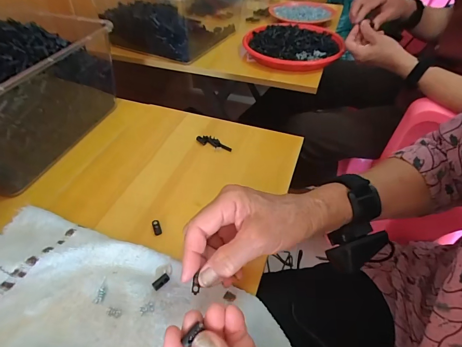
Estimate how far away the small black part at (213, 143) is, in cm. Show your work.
Endpoints: (196, 139), (231, 148)
Real span: about 5.9 cm
Span in the image = sqrt((231 - 196)^2 + (148 - 139)^2) = 36 px
Focal length: about 310 px
Distance from the camera = focal length * real span / span in the image = 310 * 5.9 / 36 = 50.8 cm
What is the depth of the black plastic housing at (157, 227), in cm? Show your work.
Endpoints: (154, 219), (159, 235)
Real span: about 2.1 cm
Span in the image = sqrt((159 - 154)^2 + (235 - 219)^2) = 17 px
Distance from the camera = focal length * real span / span in the image = 310 * 2.1 / 17 = 38.3 cm
